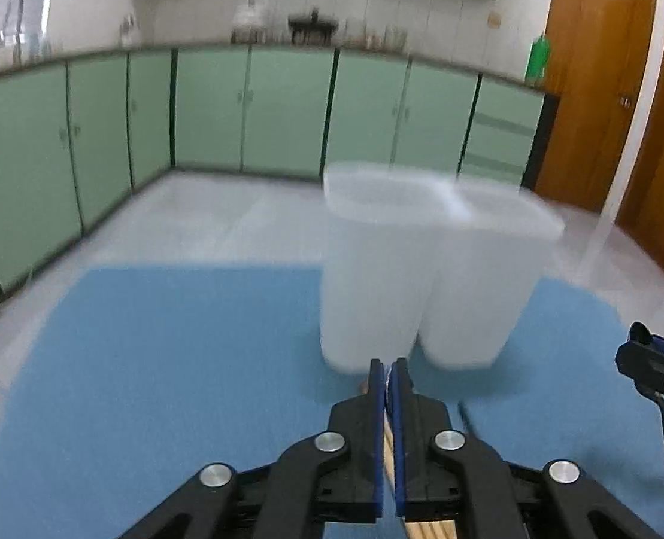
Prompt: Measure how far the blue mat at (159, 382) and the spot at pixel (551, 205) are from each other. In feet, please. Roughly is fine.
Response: 9 feet

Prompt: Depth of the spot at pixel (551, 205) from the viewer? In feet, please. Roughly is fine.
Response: 7 feet

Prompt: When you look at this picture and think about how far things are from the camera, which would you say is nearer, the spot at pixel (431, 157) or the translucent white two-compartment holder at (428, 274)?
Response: The translucent white two-compartment holder at (428, 274)

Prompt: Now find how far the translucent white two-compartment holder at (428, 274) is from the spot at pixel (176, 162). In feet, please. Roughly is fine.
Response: 7 feet

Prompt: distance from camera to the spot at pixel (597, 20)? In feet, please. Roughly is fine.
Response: 5 feet

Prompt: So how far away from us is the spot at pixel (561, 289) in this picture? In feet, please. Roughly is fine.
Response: 1 foot

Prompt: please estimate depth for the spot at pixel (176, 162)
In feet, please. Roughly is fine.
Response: 7 feet

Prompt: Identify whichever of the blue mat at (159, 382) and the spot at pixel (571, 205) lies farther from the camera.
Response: The spot at pixel (571, 205)

